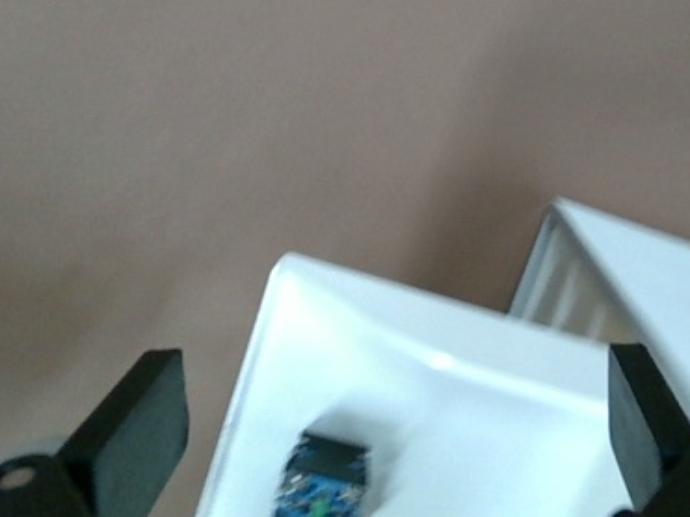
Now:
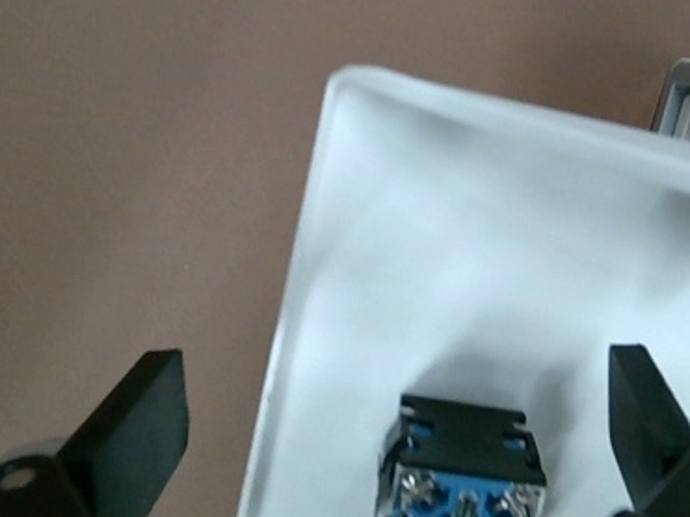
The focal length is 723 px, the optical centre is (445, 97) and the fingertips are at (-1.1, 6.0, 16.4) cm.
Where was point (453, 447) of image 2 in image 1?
[324, 462]
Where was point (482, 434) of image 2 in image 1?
[340, 457]
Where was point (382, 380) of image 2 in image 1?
[291, 424]
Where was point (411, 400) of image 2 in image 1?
[307, 434]
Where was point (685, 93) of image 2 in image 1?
[553, 226]
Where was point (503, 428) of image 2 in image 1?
[352, 455]
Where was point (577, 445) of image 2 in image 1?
[396, 471]
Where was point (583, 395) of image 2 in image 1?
[401, 442]
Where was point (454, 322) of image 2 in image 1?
[337, 394]
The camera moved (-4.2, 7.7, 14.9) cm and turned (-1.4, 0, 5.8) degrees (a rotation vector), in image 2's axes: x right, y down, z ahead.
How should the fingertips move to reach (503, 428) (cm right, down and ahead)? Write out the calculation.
In image 1: (352, 455)
Lens distortion: small
Corrected for the turn = (352, 455) rotated by (1.4, 0, -5.8) degrees = (388, 441)
Shift in x = 388 - 503 = -115 px
Pixels from centre = 388 - 445 = -57 px
Depth = (focal length * move right - pixels from centre * move ahead) / shift = (723 * (-4.2) - (-57) * 14.9) / (-115) = (-3036.6 - (-849.3)) / (-115) = -2187.3 / (-115) = 19.0 cm
Right of the camera = (x - centre x) * depth / focal length = (503 - 445) * 19.0 / 723 = 1.5 cm
Down from the camera = (y - centre y) * depth / focal length = (428 - 97) * 19.0 / 723 = 8.7 cm
Offset = (right, down, depth) - fingertips = (1.5, 8.7, 19.0) - (-1.1, 6.0, 16.4) = (2.6, 2.7, 2.6) cm
Between the fingers? no
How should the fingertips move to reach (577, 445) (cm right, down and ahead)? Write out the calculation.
In image 1: (396, 471)
Lens distortion: small
Corrected for the turn = (396, 471) rotated by (1.4, 0, -5.8) degrees = (433, 452)
Shift in x = 433 - 577 = -144 px
Pixels from centre = 433 - 445 = -12 px
Depth = (focal length * move right - pixels from centre * move ahead) / shift = (723 * (-4.2) - (-12) * 14.9) / (-144) = (-3036.6 - (-178.8)) / (-144) = -2857.8 / (-144) = 19.8 cm
Right of the camera = (x - centre x) * depth / focal length = (577 - 445) * 19.8 / 723 = 3.6 cm
Down from the camera = (y - centre y) * depth / focal length = (445 - 97) * 19.8 / 723 = 9.5 cm
Offset = (right, down, depth) - fingertips = (3.6, 9.5, 19.8) - (-1.1, 6.0, 16.4) = (4.7, 3.5, 3.4) cm
Between the fingers? no
